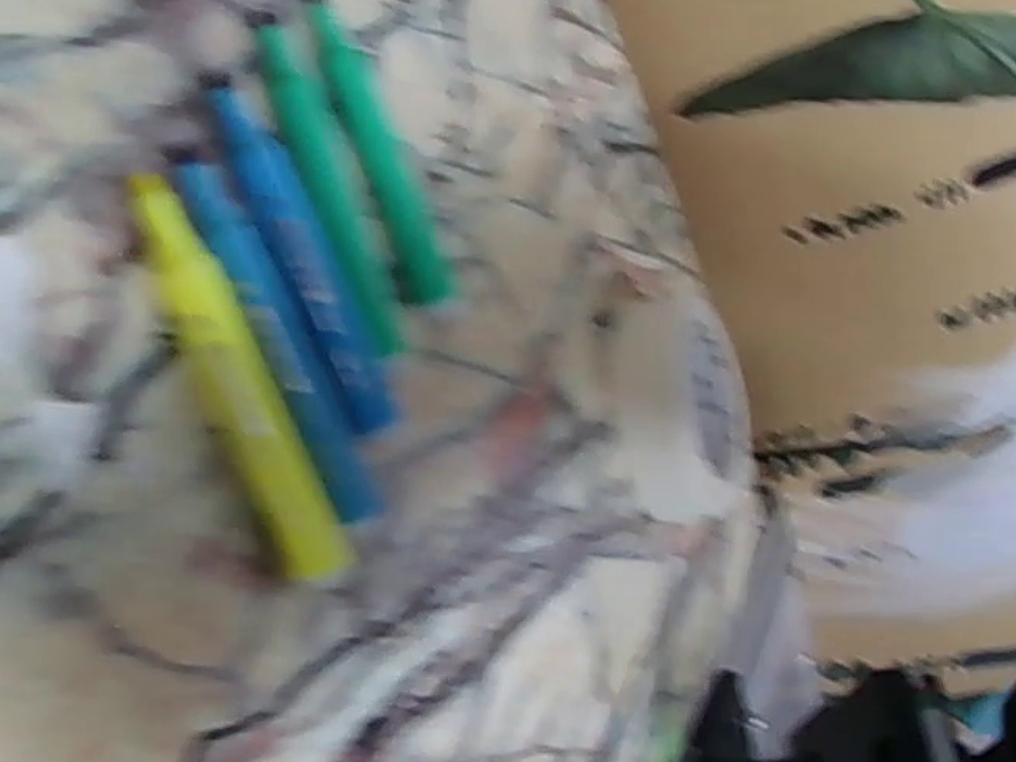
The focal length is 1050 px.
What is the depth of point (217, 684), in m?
0.263
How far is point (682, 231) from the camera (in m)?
0.641
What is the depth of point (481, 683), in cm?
36.2
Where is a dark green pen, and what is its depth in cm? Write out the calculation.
Position in the image: (423, 272)
Opposite edges: (327, 0), (435, 303)
Apparent span = √((435 - 327)² + (303 - 0)²) = 322 px
Actual span ≈ 11.2 cm
Distance = focal length · actual span / apparent span = 1050 · 11.2 / 322 = 36.5 cm
